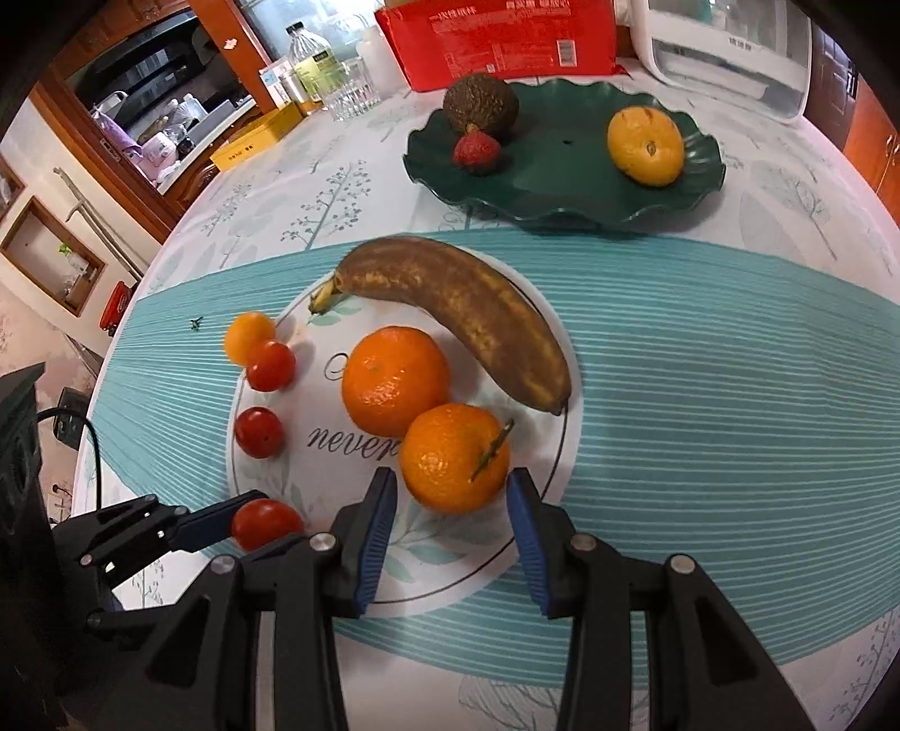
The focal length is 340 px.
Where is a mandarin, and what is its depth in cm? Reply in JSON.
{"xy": [454, 459], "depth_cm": 10.8}
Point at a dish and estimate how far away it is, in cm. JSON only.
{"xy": [563, 180], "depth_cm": 18.6}
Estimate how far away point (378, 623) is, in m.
0.12
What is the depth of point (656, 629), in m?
0.06
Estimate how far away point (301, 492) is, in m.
0.16
